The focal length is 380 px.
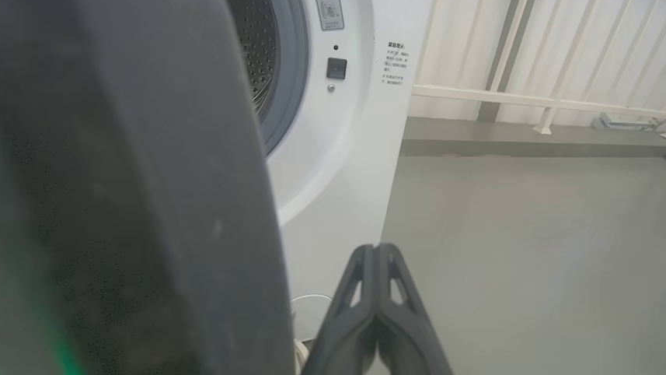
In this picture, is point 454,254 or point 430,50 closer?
point 454,254

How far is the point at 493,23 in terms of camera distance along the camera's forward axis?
1.377 metres

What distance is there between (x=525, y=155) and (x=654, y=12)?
75.8cm

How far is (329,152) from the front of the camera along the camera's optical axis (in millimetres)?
483

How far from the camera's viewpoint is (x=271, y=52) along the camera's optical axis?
1.379 feet

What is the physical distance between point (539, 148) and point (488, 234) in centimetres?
75.5

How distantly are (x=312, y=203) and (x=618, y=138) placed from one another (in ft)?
5.973

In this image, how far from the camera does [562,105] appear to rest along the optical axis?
5.047 feet

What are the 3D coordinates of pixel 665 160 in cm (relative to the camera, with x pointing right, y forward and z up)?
(169.1, 174.3, 13.7)

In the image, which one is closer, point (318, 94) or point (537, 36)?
point (318, 94)

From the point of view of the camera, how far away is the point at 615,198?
1299 millimetres

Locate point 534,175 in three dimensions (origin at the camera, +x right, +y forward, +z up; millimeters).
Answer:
(775, 1406, 45)

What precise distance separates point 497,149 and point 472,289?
2.837ft

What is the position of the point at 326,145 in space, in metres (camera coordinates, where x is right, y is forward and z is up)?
(-0.007, 0.477, 0.051)

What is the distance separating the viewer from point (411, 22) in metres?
0.409

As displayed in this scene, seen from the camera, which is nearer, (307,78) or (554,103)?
(307,78)

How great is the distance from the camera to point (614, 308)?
0.797 m

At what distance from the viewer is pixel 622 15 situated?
1.333 metres

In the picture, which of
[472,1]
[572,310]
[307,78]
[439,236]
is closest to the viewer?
[307,78]

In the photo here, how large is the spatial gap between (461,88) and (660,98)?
1044 mm

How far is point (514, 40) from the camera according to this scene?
1.395 meters

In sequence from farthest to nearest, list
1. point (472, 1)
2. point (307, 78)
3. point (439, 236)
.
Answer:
point (472, 1), point (439, 236), point (307, 78)

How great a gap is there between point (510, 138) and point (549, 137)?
0.713 ft
